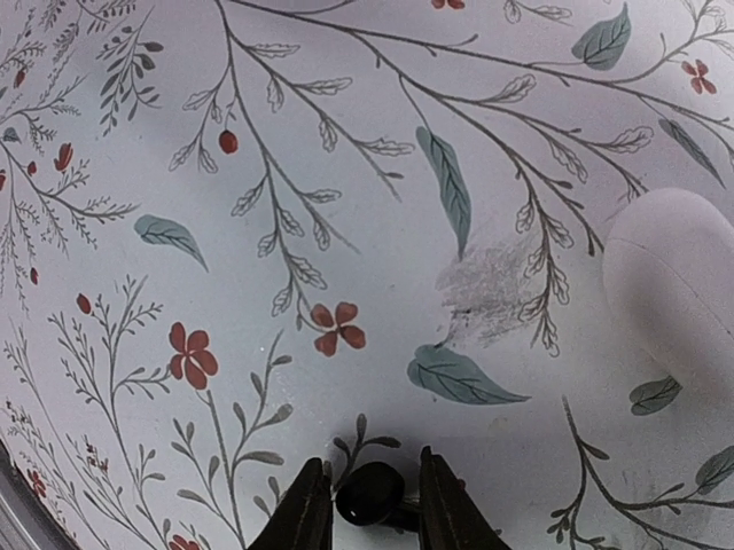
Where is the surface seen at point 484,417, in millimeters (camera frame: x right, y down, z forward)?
(30, 37, 93)

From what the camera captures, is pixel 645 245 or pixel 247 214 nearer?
pixel 645 245

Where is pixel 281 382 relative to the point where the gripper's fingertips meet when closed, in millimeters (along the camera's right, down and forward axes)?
(-25, -23, 8)

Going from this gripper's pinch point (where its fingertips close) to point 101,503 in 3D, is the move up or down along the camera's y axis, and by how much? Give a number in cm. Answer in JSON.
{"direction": "down", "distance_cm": 4.0}

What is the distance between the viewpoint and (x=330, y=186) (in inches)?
3.96

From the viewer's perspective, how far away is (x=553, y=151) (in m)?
0.092

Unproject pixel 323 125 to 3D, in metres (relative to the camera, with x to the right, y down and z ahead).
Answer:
(-0.012, -0.040, 0.101)

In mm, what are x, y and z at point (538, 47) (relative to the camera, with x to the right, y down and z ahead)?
(49, -65, 93)

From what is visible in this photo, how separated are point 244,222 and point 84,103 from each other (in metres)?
0.096

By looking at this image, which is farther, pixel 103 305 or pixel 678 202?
pixel 103 305

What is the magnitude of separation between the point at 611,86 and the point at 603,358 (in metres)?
0.077

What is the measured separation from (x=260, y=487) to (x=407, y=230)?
0.281 ft

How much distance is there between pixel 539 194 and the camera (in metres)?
0.093

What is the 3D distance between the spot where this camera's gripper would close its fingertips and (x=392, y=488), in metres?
0.007

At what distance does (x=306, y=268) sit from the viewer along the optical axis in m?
0.101

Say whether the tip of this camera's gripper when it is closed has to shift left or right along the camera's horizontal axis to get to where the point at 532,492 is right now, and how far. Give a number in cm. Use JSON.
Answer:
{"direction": "right", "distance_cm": 4.4}

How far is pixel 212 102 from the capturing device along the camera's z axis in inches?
4.21

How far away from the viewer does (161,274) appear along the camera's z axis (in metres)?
0.108

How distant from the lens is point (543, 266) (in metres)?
0.092

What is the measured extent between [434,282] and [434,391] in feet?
0.091

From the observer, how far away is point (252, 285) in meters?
0.103

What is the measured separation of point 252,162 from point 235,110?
1.9cm

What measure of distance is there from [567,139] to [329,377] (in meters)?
0.090

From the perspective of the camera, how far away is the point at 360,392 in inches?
3.87
